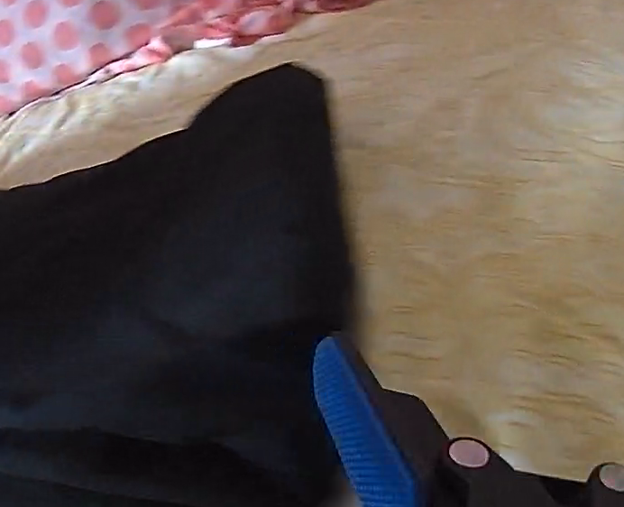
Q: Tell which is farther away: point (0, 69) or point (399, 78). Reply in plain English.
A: Between point (0, 69) and point (399, 78), the more distant from the lens is point (0, 69).
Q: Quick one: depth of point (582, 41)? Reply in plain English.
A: Seen from the camera, point (582, 41) lies at a depth of 29.3cm.
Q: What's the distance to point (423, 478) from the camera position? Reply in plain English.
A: The depth of point (423, 478) is 7.8cm.
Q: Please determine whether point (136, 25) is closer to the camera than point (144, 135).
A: No.
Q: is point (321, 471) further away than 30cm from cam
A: No.
